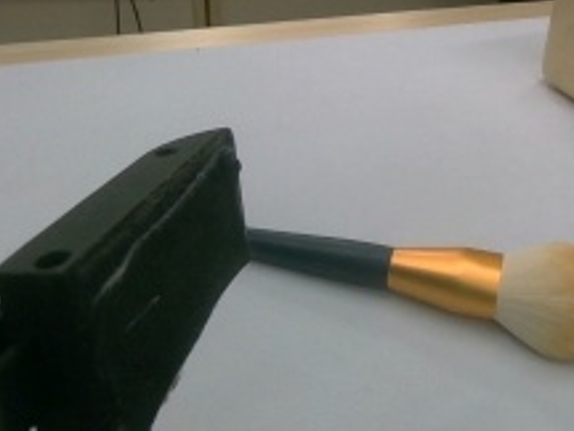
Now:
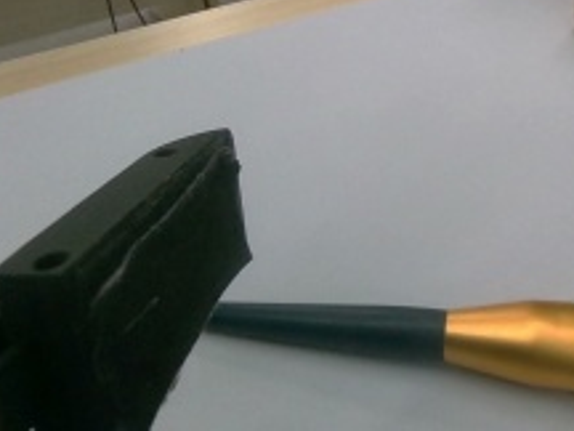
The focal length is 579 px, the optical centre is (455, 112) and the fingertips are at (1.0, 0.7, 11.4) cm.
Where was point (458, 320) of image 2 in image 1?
[402, 255]
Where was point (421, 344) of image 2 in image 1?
[370, 270]
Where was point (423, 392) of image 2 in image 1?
[368, 313]
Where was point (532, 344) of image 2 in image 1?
[459, 276]
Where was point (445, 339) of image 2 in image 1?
[389, 267]
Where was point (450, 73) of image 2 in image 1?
[427, 96]
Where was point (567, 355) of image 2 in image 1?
[486, 287]
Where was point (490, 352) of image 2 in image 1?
[424, 281]
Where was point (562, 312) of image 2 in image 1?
[487, 257]
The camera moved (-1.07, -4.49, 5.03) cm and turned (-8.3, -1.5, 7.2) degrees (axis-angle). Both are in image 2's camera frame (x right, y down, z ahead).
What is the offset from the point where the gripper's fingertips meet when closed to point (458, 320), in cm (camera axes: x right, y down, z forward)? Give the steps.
Match in image 1: (402, 255)
Lens distortion: small
Without the rotation = (402, 255) rotated by (8.3, 1.5, -7.2) degrees = (431, 173)
Disparity in y = 173 - 320 = -147 px
Pixels from centre = 173 - 112 = 61 px
Depth = (focal length × move down - pixels from centre × move ahead) / disparity = (579 × (-4.49) - 61 × 5.03) / (-147) = (-2599.71 - 306.83) / (-147) = -2906.54 / (-147) = 19.8 cm
Right of the camera = (x - centre x) × depth / focal length = (458 - 455) × 19.8 / 579 = 0.1 cm
Down from the camera = (y - centre y) × depth / focal length = (320 - 112) × 19.8 / 579 = 7.1 cm
From the fingertips = (right, down, depth) - fingertips = (0.1, 7.1, 19.8) - (1.0, 0.7, 11.4) = (-0.9, 6.4, 8.4) cm
Between the fingers? no
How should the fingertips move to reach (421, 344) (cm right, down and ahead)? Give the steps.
Match in image 1: (370, 270)
Lens distortion: small
Without the rotation = (370, 270) rotated by (8.3, 1.5, -7.2) degrees = (402, 191)
Disparity in y = 191 - 344 = -153 px
Pixels from centre = 191 - 112 = 79 px
Depth = (focal length × move down - pixels from centre × move ahead) / disparity = (579 × (-4.49) - 79 × 5.03) / (-153) = (-2599.71 - 397.37) / (-153) = -2997.08 / (-153) = 19.6 cm
Right of the camera = (x - centre x) × depth / focal length = (421 - 455) × 19.6 / 579 = -1.2 cm
Down from the camera = (y - centre y) × depth / focal length = (344 - 112) × 19.6 / 579 = 7.9 cm
From the fingertips = (right, down, depth) - fingertips = (-1.2, 7.9, 19.6) - (1.0, 0.7, 11.4) = (-2.2, 7.2, 8.2) cm
Between the fingers? no
